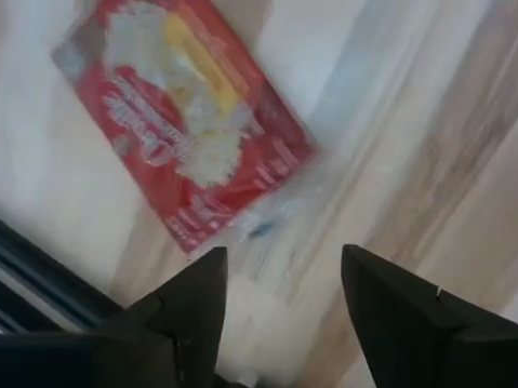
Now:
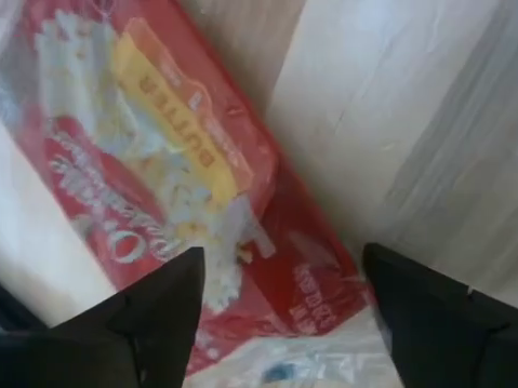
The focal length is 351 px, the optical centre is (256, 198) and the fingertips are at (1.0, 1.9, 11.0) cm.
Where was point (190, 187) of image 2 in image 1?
[207, 106]
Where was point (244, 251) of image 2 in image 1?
[245, 132]
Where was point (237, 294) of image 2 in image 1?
[238, 166]
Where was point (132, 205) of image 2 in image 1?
[166, 121]
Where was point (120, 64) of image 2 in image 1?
[170, 30]
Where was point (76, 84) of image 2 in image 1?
[136, 44]
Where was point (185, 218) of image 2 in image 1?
[201, 128]
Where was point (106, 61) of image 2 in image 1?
[161, 29]
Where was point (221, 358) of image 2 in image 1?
[219, 228]
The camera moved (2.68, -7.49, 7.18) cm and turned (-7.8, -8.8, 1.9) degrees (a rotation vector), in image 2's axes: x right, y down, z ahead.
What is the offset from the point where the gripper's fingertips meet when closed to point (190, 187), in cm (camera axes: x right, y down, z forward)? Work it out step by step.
Same point in image 1: (207, 106)
Lens distortion: small
With the camera's turn undone = (207, 106) rotated by (7.8, 8.8, -1.9) degrees = (256, 55)
Parallax in y = 55 - 187 = -132 px
Pixels from centre = 55 - 198 = -143 px
Depth = (focal length × move down - pixels from centre × move ahead) / parallax = (351 × (-7.49) - (-143) × 7.18) / (-132) = (-2628.99 - (-1026.74)) / (-132) = -1602.25 / (-132) = 12.1 cm
Right of the camera = (x - centre x) × depth / focal length = (190 - 256) × 12.1 / 351 = -2.3 cm
Down from the camera = (y - centre y) × depth / focal length = (187 - 198) × 12.1 / 351 = -0.4 cm
From the fingertips = (right, down, depth) - fingertips = (-2.3, -0.4, 12.1) - (1.0, 1.9, 11.0) = (-3.3, -2.3, 1.1) cm
Between the fingers? no
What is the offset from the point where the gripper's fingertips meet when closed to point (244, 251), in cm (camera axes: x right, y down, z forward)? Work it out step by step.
Same point in image 1: (245, 132)
Lens distortion: small
With the camera's turn undone = (245, 132) rotated by (7.8, 8.8, -1.9) degrees = (297, 80)
Parallax in y = 80 - 251 = -171 px
Pixels from centre = 80 - 198 = -118 px
Depth = (focal length × move down - pixels from centre × move ahead) / parallax = (351 × (-7.49) - (-118) × 7.18) / (-171) = (-2628.99 - (-847.24)) / (-171) = -1781.75 / (-171) = 10.4 cm
Right of the camera = (x - centre x) × depth / focal length = (244 - 256) × 10.4 / 351 = -0.4 cm
Down from the camera = (y - centre y) × depth / focal length = (251 - 198) × 10.4 / 351 = 1.6 cm
From the fingertips = (right, down, depth) - fingertips = (-0.4, 1.6, 10.4) - (1.0, 1.9, 11.0) = (-1.4, -0.3, -0.6) cm
Between the fingers? yes
